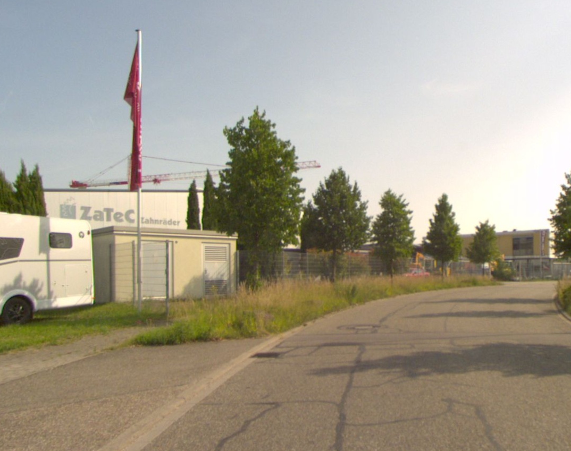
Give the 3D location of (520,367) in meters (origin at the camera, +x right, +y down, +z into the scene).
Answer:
(3.86, 2.31, 7.20)

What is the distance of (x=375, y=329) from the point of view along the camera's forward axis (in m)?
12.1

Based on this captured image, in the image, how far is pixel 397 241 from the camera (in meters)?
26.0

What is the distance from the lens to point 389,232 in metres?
26.8

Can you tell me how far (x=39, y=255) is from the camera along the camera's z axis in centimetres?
1357

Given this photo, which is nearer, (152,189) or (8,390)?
(8,390)

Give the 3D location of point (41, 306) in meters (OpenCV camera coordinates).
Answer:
(-6.01, 2.13, 13.45)

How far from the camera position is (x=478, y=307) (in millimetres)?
17455

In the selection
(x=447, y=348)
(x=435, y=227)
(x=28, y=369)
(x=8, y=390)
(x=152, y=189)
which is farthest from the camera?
(x=152, y=189)

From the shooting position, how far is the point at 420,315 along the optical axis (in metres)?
15.1

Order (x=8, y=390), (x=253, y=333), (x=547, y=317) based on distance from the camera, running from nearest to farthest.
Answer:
(x=8, y=390) → (x=253, y=333) → (x=547, y=317)

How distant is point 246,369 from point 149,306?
781cm

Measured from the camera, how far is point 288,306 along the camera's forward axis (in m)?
12.8

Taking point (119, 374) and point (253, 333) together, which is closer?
point (119, 374)

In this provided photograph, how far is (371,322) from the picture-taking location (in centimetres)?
1352

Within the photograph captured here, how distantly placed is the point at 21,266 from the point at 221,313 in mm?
5027

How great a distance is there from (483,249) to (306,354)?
32.9m

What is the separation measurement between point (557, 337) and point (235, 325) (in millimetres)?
7586

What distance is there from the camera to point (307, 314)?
12.9 metres

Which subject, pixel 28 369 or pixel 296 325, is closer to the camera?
pixel 28 369

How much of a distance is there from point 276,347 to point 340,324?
3.64 meters

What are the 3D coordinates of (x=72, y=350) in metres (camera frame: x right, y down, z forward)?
(-3.91, 2.42, 9.84)

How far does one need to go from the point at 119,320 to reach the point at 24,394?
25.3 ft
